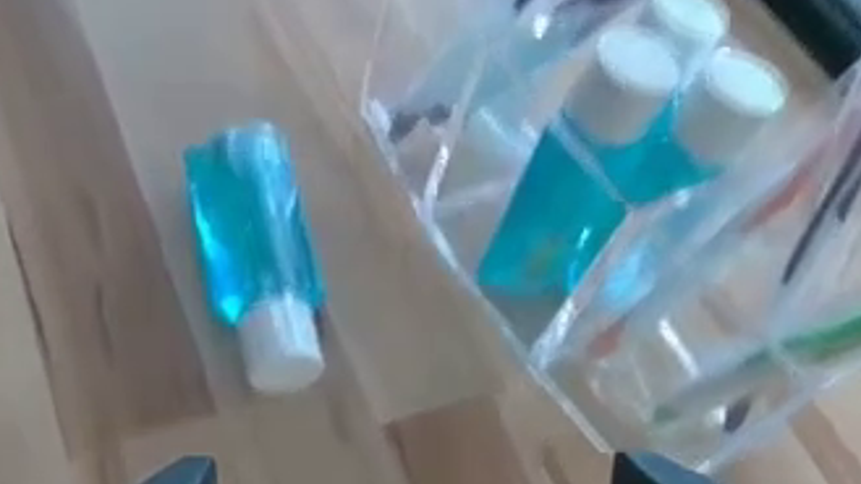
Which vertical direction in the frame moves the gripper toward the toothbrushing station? Up.
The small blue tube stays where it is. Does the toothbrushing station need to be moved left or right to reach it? Left.
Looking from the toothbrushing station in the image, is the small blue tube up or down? Down.
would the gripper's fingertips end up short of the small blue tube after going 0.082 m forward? Yes.
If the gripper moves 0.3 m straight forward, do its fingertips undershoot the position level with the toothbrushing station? No.
